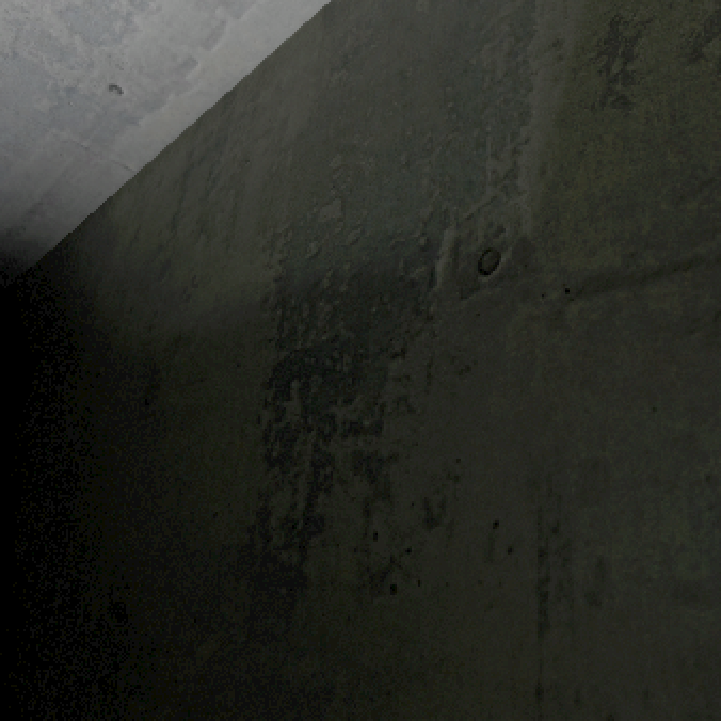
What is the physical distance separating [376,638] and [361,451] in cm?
27

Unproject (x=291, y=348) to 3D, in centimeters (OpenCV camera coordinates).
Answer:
(-13, -2, 129)

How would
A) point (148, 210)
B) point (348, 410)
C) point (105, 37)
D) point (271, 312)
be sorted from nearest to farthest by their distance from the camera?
point (348, 410) < point (271, 312) < point (105, 37) < point (148, 210)

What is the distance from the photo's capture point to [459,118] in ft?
3.67

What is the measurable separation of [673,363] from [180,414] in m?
1.13

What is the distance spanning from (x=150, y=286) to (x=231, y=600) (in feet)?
3.43

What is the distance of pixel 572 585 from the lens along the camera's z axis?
2.37ft

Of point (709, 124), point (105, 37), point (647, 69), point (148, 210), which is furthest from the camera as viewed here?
point (148, 210)

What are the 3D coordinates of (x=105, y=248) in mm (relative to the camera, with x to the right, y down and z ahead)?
(-862, -387, 2390)

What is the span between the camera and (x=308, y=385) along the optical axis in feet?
3.99

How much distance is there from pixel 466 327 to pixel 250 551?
551mm

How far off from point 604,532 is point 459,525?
0.67 ft

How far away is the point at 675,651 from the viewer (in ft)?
2.05

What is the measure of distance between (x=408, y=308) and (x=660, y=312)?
0.42 meters

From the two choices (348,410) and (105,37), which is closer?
(348,410)

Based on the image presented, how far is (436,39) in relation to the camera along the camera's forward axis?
1247 millimetres

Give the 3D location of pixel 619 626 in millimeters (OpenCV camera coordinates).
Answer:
(259, 263, 670)

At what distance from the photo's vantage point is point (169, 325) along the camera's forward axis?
1.76 metres

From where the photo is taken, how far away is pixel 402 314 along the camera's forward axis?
108 cm

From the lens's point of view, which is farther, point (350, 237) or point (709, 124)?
point (350, 237)

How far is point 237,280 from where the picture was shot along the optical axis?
5.09 feet

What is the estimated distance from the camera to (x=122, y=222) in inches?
92.1

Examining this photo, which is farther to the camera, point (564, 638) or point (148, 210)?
point (148, 210)
